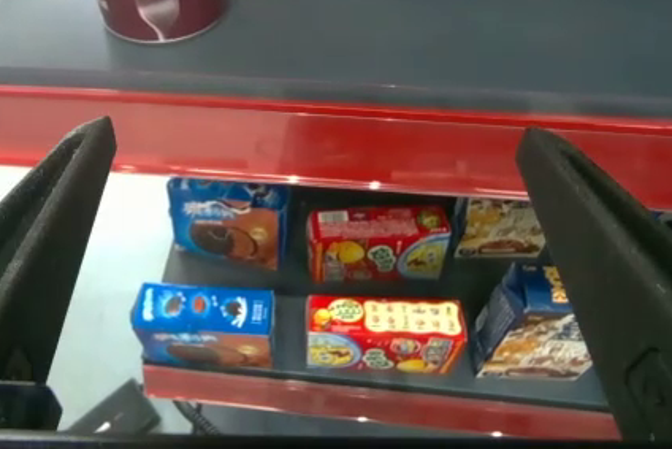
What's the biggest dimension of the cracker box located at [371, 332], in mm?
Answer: 148 mm
